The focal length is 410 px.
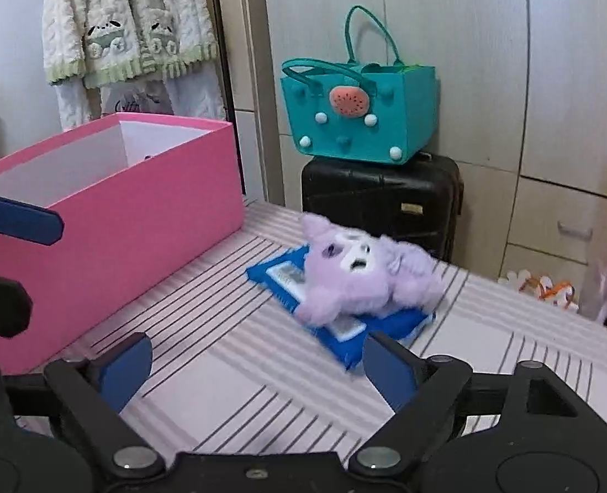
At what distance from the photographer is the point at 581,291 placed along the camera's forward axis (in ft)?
2.918

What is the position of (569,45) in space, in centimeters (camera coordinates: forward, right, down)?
(68.1, 59.4, -42.9)

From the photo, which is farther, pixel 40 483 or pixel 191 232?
pixel 191 232

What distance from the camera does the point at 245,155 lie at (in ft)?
4.916

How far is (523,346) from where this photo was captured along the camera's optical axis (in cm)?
26.6

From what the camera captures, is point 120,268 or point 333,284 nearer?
point 333,284

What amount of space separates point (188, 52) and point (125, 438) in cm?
133.1

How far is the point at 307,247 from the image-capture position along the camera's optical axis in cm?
35.3

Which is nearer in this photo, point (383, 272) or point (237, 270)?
point (383, 272)

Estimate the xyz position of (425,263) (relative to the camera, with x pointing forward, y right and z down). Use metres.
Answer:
(0.293, 0.090, 0.012)

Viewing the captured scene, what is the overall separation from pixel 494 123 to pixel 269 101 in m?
0.790

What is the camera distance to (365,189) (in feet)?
2.915

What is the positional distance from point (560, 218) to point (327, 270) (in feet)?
2.890

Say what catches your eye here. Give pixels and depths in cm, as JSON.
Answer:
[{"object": "black suitcase", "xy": [382, 199], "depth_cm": 87.9}, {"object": "blue wipes packet", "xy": [277, 271], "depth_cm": 32.2}, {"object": "purple plush", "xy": [360, 283], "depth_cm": 25.9}, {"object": "teal bag", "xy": [357, 111], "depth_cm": 82.6}, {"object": "pink box", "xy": [128, 243], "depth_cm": 30.4}]

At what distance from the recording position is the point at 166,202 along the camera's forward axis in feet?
1.071

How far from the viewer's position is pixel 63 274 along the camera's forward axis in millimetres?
258

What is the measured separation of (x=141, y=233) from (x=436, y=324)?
0.788 ft

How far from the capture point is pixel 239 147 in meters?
1.492
